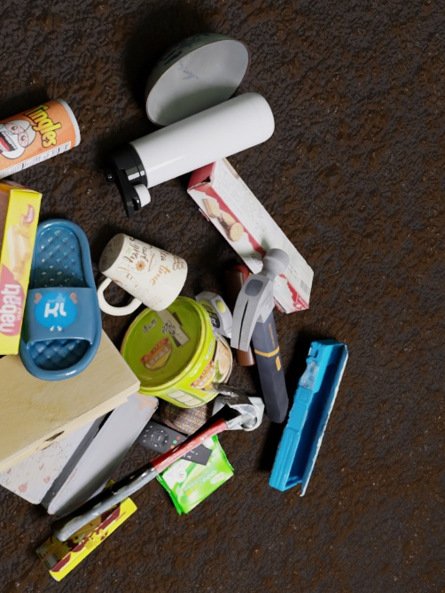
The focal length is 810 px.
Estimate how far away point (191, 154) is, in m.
1.022
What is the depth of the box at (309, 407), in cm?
129.5
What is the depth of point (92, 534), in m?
1.147
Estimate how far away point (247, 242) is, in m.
1.142
